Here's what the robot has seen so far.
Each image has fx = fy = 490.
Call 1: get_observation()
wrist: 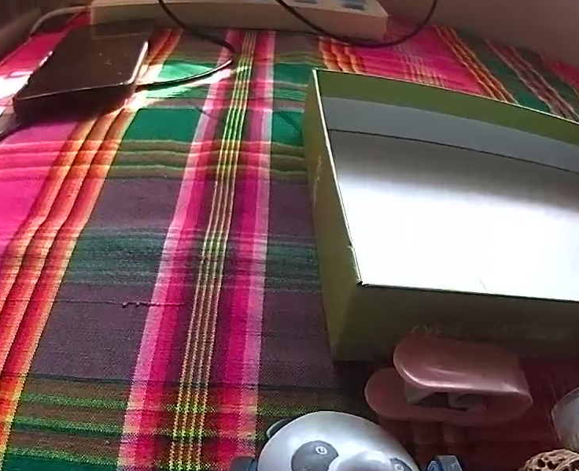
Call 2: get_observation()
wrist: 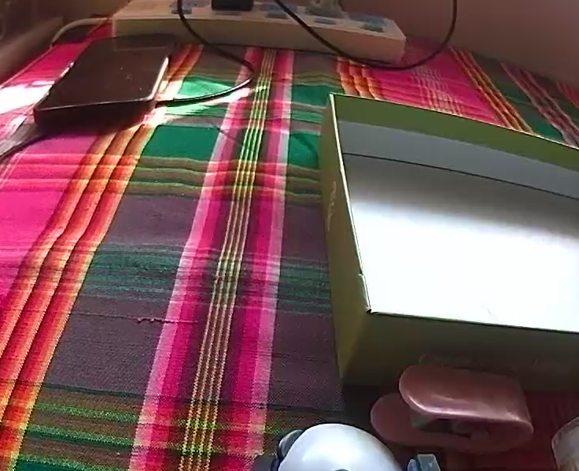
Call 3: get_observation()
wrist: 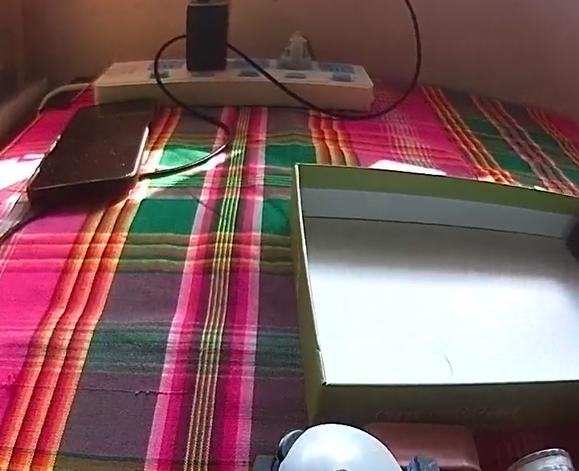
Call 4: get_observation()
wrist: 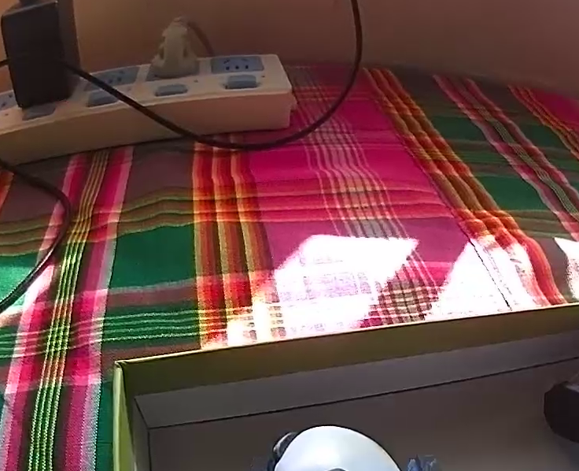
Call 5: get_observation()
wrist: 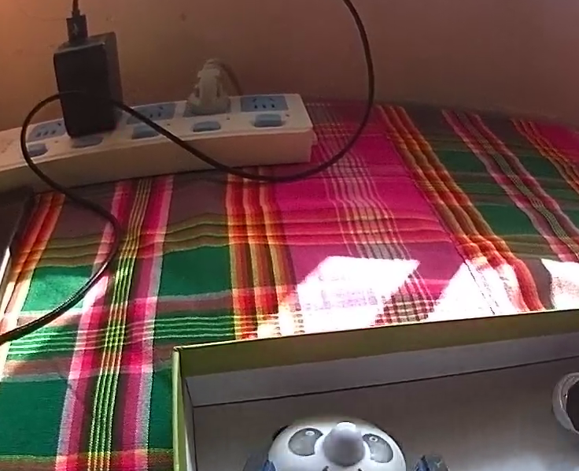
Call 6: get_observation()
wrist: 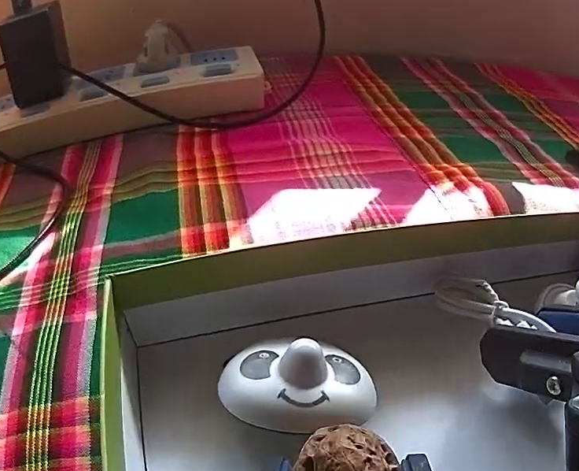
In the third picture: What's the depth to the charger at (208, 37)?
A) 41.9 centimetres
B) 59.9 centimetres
A
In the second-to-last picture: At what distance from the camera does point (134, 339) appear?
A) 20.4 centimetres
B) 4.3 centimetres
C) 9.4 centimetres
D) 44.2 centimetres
A
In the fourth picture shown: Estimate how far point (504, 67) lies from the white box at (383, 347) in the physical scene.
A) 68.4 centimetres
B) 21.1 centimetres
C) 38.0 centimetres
C
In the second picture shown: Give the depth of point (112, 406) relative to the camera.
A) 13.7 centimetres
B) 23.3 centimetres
A
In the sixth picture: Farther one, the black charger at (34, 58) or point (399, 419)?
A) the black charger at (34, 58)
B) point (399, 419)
A
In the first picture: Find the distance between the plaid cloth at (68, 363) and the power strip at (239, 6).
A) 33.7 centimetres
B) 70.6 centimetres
A
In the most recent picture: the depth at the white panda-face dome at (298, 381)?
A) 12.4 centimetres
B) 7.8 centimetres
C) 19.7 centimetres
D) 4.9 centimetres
A
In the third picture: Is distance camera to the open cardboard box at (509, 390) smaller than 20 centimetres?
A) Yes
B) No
A
